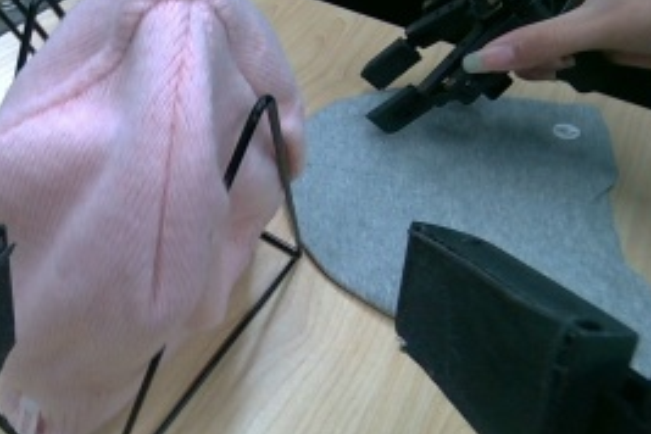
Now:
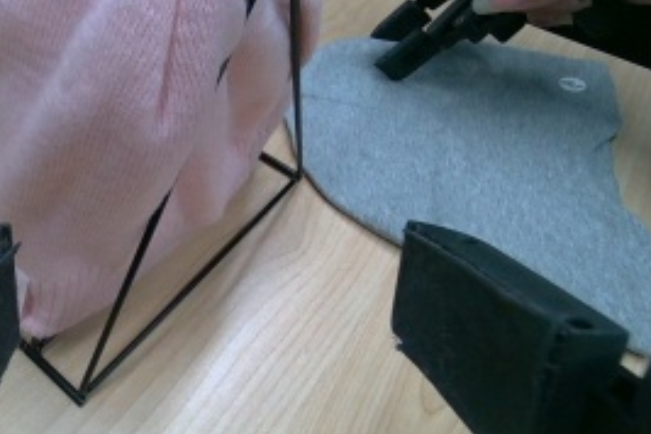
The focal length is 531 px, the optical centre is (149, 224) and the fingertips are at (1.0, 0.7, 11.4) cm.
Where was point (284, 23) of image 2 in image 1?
[270, 157]
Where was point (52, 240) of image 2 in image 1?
[60, 380]
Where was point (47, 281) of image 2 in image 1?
[58, 410]
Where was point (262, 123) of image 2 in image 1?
[257, 224]
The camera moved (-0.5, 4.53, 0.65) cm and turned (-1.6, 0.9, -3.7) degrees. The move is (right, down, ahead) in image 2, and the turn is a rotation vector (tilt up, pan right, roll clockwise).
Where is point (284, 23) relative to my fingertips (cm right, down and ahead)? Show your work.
Same point in image 1: (270, 157)
Lens distortion: small
With the camera's turn undone = (270, 157) rotated by (1.6, -0.9, 3.7) degrees = (266, 150)
Disparity in y = 150 - 23 = 127 px
Pixels from centre = 150 - 224 = -74 px
Depth = (focal length * move down - pixels from centre * move ahead) / disparity = (531 * 4.53 - (-74) * 0.65) / 127 = (2405.43 - (-48.1)) / 127 = 2453.53 / 127 = 19.3 cm
Right of the camera = (x - centre x) * depth / focal length = (284 - 149) * 19.3 / 531 = 4.9 cm
Down from the camera = (y - centre y) * depth / focal length = (23 - 224) * 19.3 / 531 = -7.3 cm
From the fingertips = (right, down, depth) - fingertips = (4.9, -7.3, 19.3) - (1.0, 0.7, 11.4) = (3.9, -8.0, 7.9) cm
If I closed now, would that point be between the fingertips? no
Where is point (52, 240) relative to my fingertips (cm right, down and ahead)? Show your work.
Same point in image 1: (60, 380)
Lens distortion: small
With the camera's turn undone = (60, 380) rotated by (1.6, -0.9, 3.7) degrees = (43, 358)
Disparity in y = 358 - 240 = 118 px
Pixels from centre = 358 - 224 = 134 px
Depth = (focal length * move down - pixels from centre * move ahead) / disparity = (531 * 4.53 - 134 * 0.65) / 118 = (2405.43 - 87.1) / 118 = 2318.33 / 118 = 19.6 cm
Right of the camera = (x - centre x) * depth / focal length = (52 - 149) * 19.6 / 531 = -3.6 cm
Down from the camera = (y - centre y) * depth / focal length = (240 - 224) * 19.6 / 531 = 0.6 cm
From the fingertips = (right, down, depth) - fingertips = (-3.6, 0.6, 19.6) - (1.0, 0.7, 11.4) = (-4.6, -0.1, 8.2) cm
If I closed now, would that point be between the fingertips? no
